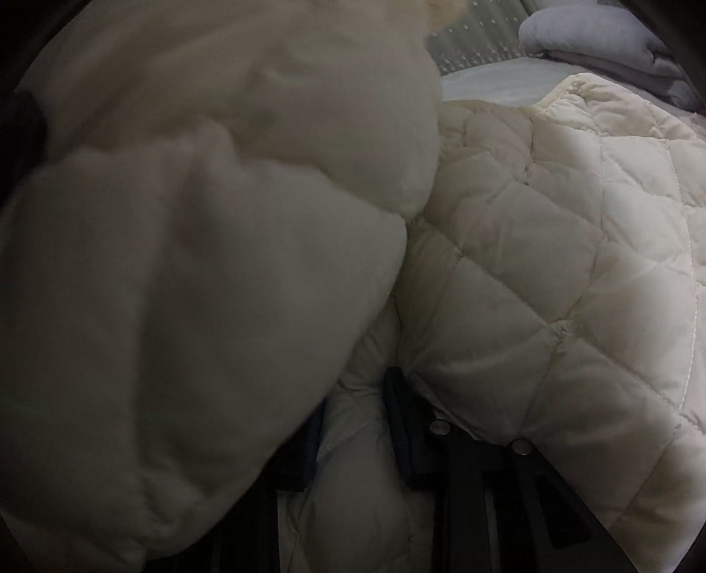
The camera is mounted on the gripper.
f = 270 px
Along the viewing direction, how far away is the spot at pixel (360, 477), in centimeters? 7 centimeters
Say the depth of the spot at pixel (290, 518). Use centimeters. 7 centimeters
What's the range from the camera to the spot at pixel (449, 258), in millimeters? 93 millimeters
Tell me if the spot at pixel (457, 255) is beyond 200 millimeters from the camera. no
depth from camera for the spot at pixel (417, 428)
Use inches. 3 inches
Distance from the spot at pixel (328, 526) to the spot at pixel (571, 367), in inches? 4 inches
